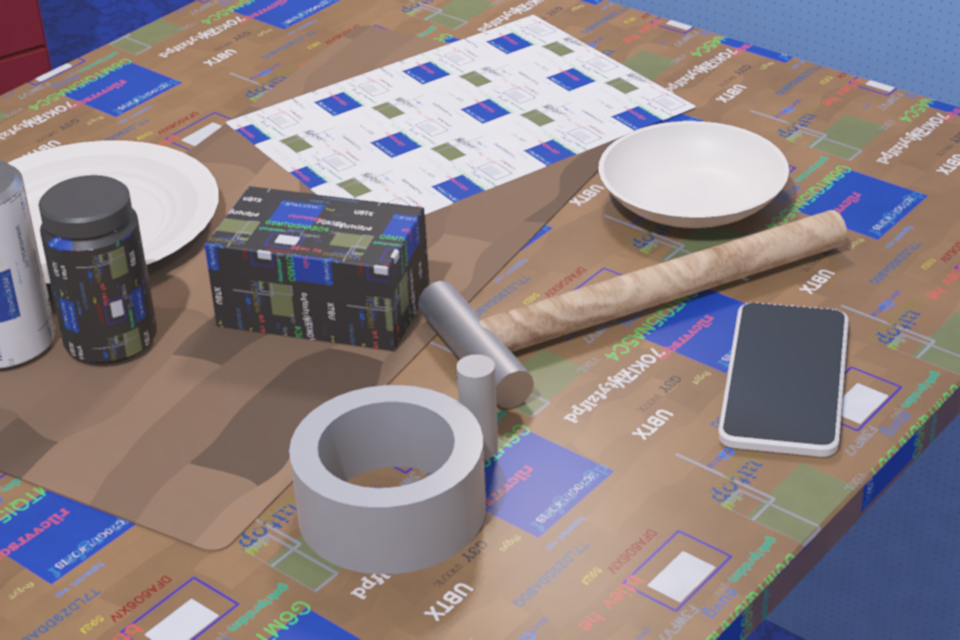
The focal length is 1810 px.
Q: Distance from the jar seen at column 97, row 268 to the phone seen at column 785, row 380? No need to be exact.
A: About 423 mm apart.
Q: distance from camera to the box seen at column 319, row 267? No need to be exact.
A: It's about 1126 mm away.
Q: Can you tell how far the jar seen at column 97, row 268 is from the camera? No need to be exact.
A: Roughly 1102 mm.
Q: Compute the depth of the point at column 433, row 453 in camera coordinates. No need to be exact.
A: About 1040 mm.
Q: How much is the distance from the box seen at column 319, row 267 to the point at column 424, row 482? No need to be exact.
A: About 209 mm, straight-line.
Q: From this vantage point, how far off is the point at column 585, row 127? No need to be exact.
A: The depth is 1376 mm.
Q: how far away is the point at column 299, row 523 from the camera in this shot
No need to be exact.
A: 1011 mm, roughly.
Q: Report the point-to-point distance between the point at column 585, row 127 and the point at column 299, row 523. No need to be exact.
A: ~483 mm
